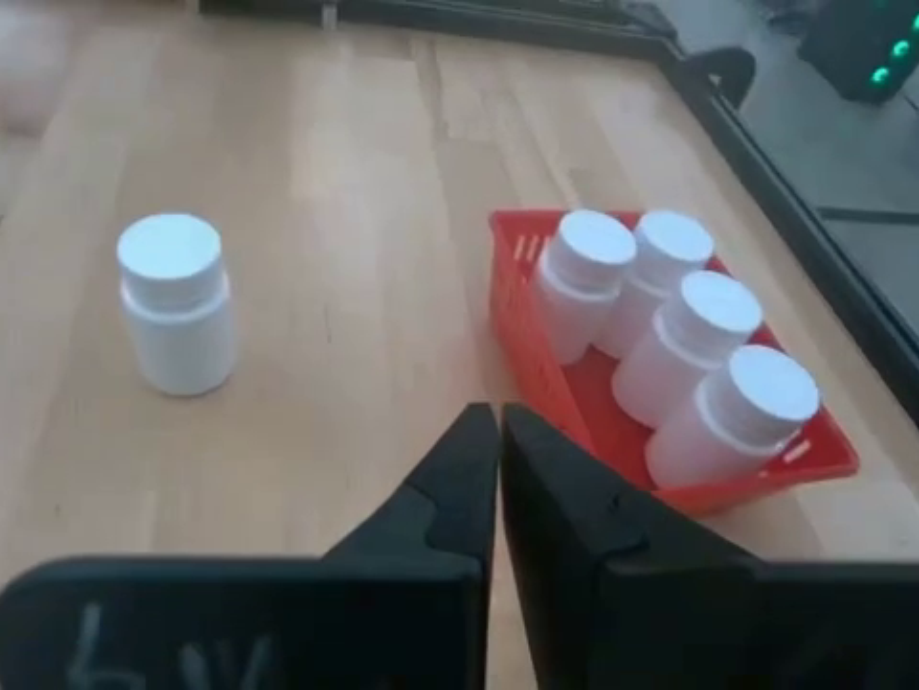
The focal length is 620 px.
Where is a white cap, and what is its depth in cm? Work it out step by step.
Position in the image: (171, 240)
Opposite edges: (121, 268), (220, 257)
Size in the image = √((220 - 121)² + (268 - 257)²) = 100 px
True size ≈ 3.4 cm
Distance = focal length · true size / size in the image = 620 · 3.4 / 100 = 21.1 cm
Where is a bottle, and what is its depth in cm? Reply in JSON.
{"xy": [175, 278], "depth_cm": 21.8}
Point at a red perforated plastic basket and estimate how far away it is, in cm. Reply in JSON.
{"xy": [565, 391], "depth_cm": 23.6}
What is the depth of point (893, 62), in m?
2.83
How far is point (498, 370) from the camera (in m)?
0.31
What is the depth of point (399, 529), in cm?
6.4
